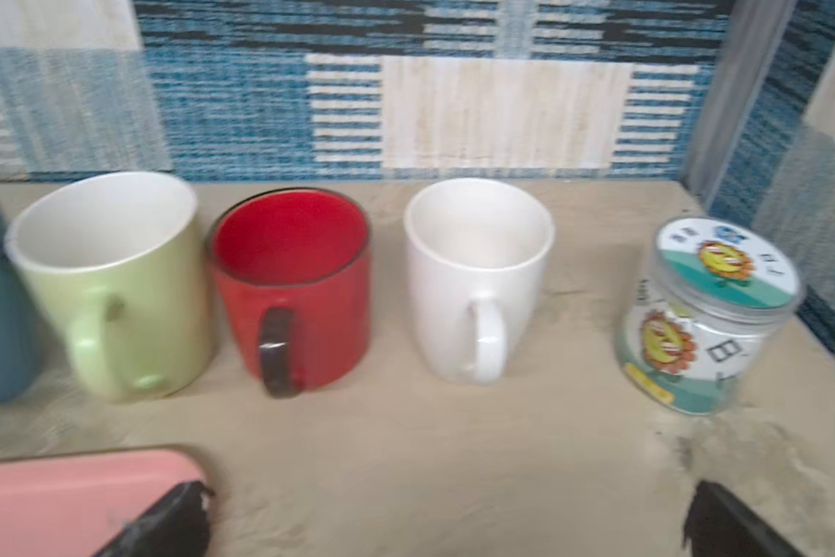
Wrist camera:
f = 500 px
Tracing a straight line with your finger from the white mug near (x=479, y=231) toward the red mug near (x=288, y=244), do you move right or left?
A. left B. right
A. left
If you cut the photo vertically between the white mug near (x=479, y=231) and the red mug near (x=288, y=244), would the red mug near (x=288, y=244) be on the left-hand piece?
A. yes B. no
A. yes
